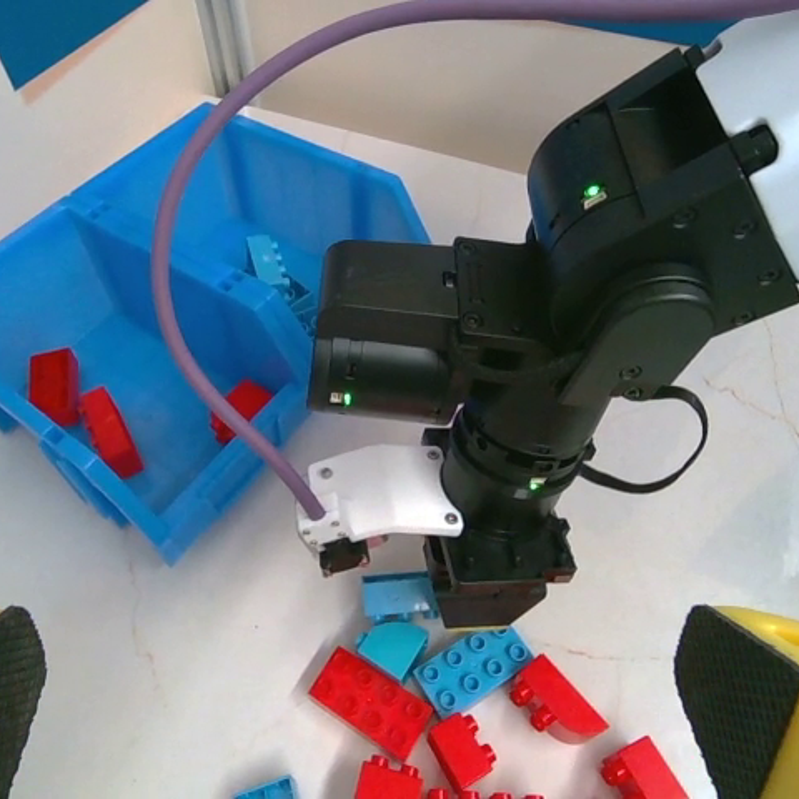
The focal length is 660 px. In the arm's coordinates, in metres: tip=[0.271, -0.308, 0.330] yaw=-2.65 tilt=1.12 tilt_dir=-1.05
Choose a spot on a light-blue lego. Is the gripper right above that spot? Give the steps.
Light-blue lego: pixel (456, 678)
Going straight down, the gripper lands: below the image
Gap right in the image ≈ 0.039 m
Gap up in the image ≈ 0.072 m
Image right, in the arm's axes = (cos(yaw), sin(yaw)) = (cos(-2.65), sin(-2.65)) = (-0.882, -0.472)
Image up, in the arm's axes = (-sin(yaw), cos(yaw)) = (0.472, -0.882)
Move = gap right * image right + gap up * image up = 0.039 * (-0.882, -0.472) + 0.072 * (0.472, -0.882) = (0.000, -0.082) m
Goal = tip + move = (0.271, -0.308) + (0.000, -0.082) = (0.271, -0.390) m
Length of the move = sqrt(0.000^2 + (-0.082)^2) = 0.082 m
Lined up (within 0.02 m)? 0.082 >= 0.02, so no
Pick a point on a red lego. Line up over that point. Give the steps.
Red lego: pixel (365, 698)
Going straight down, the gripper lands: below the image
Gap right in the image ≈ -0.013 m
Gap up in the image ≈ 0.063 m
Image right, in the arm's axes = (cos(yaw), sin(yaw)) = (cos(-2.65), sin(-2.65)) = (-0.882, -0.472)
Image up, in the arm's axes = (-sin(yaw), cos(yaw)) = (0.472, -0.882)
Move = gap right * image right + gap up * image up = -0.013 * (-0.882, -0.472) + 0.063 * (0.472, -0.882) = (0.041, -0.049) m
Goal = tip + move = (0.271, -0.308) + (0.041, -0.049) = (0.312, -0.357) m
Length of the move = sqrt(0.041^2 + (-0.049)^2) = 0.064 m
Lined up to begin with (within 0.02 m)? 0.064 >= 0.02, so no
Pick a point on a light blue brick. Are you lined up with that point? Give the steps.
Light blue brick: pixel (390, 595)
Going straight down, the gripper lands: below the image
Gap right in the image ≈ 0.003 m
Gap up in the image ≈ 0.116 m
Image right, in the arm's axes = (cos(yaw), sin(yaw)) = (cos(-2.65), sin(-2.65)) = (-0.882, -0.472)
Image up, in the arm's axes = (-sin(yaw), cos(yaw)) = (0.472, -0.882)
Move = gap right * image right + gap up * image up = 0.003 * (-0.882, -0.472) + 0.116 * (0.472, -0.882) = (0.052, -0.104) m
Goal = tip + move = (0.271, -0.308) + (0.052, -0.104) = (0.323, -0.412) m
Length of the move = sqrt(0.052^2 + (-0.104)^2) = 0.116 m
Lined up (within 0.02 m)? 0.116 >= 0.02, so no
